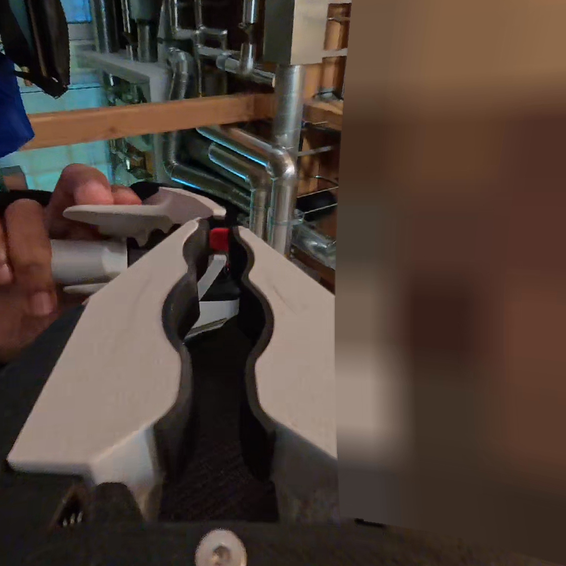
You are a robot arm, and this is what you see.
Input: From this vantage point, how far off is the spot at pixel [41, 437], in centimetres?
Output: 6 cm
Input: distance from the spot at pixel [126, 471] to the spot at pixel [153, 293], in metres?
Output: 0.04 m
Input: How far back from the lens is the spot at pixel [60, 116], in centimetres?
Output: 242 cm
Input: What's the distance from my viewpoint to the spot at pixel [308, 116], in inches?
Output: 129 in
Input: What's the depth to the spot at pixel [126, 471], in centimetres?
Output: 6 cm
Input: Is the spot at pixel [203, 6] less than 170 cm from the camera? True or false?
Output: false
